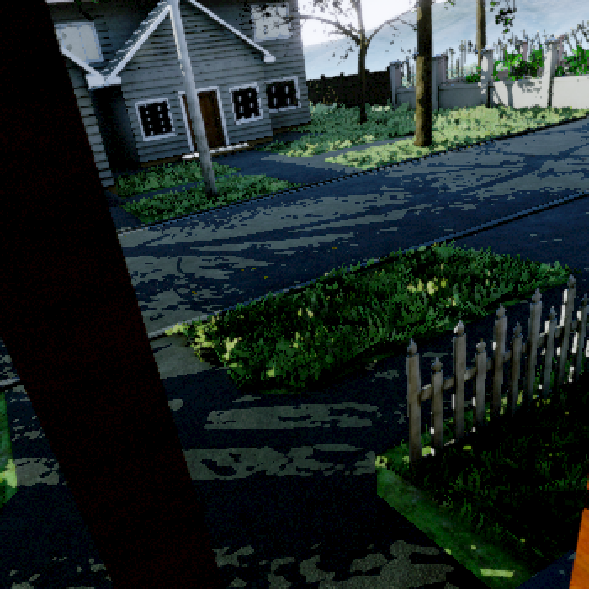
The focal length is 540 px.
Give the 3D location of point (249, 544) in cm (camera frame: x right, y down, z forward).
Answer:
(-30, 169, 340)

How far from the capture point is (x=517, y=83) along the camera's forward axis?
25.0 meters

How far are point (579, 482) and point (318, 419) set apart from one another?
212 centimetres

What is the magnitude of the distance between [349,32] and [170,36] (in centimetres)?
776

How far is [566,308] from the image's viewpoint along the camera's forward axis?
13.5 ft

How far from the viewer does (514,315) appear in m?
6.14

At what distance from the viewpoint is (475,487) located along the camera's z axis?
142 inches

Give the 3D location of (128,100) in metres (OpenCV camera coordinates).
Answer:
(-6.31, -7.16, 22.20)

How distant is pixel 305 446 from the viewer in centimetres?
436

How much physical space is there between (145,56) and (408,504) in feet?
72.8

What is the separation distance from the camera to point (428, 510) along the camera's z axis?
3455 mm

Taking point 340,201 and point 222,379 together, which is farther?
point 340,201

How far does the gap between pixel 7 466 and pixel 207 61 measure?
70.3 ft

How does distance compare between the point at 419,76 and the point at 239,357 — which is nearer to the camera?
the point at 239,357

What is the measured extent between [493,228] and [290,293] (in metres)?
4.17

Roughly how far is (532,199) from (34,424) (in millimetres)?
10020

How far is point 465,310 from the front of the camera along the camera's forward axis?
21.3ft

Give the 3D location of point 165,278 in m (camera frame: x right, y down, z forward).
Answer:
(-2.26, -0.20, 9.69)

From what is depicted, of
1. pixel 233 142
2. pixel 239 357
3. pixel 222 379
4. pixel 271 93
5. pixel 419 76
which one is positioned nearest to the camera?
pixel 222 379

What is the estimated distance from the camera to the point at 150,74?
22.4m

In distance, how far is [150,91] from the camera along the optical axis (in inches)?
886

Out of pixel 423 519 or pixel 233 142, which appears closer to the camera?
pixel 423 519

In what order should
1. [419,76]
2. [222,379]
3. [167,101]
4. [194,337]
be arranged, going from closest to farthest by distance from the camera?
[222,379], [194,337], [419,76], [167,101]
